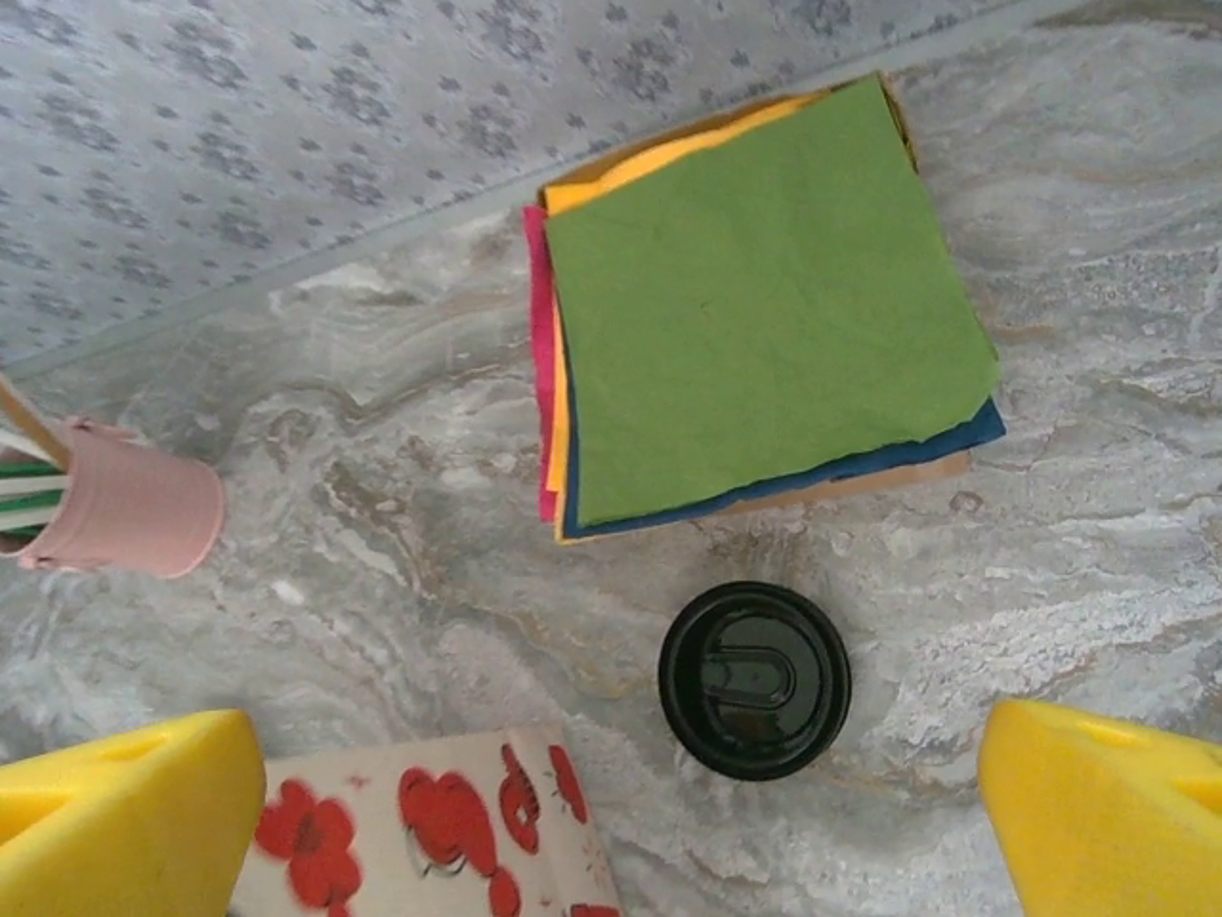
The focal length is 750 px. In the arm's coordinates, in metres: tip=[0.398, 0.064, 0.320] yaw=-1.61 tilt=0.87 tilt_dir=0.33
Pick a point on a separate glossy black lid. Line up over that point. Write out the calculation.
Separate glossy black lid: pixel (755, 679)
Going straight down, the gripper lands at: (872, 731)
Offset right in the picture ≈ -0.049 m
Offset up in the picture ≈ 0.025 m
Picture right, in the arm's axes = (cos(yaw), sin(yaw)) = (cos(-1.61), sin(-1.61)) = (-0.039, -0.999)
Picture up, in the arm's axes = (-sin(yaw), cos(yaw)) = (0.999, -0.039)
Move = offset right × picture right + offset up × picture up = -0.049 × (-0.039, -0.999) + 0.025 × (0.999, -0.039) = (0.027, 0.048) m
Target = tip + move = (0.398, 0.064) + (0.027, 0.048) = (0.425, 0.112) m
Length of the move = √(0.027² + 0.048²) = 0.055 m
Lined up before moving (within 0.02 m)? 0.055 ≥ 0.02, so no
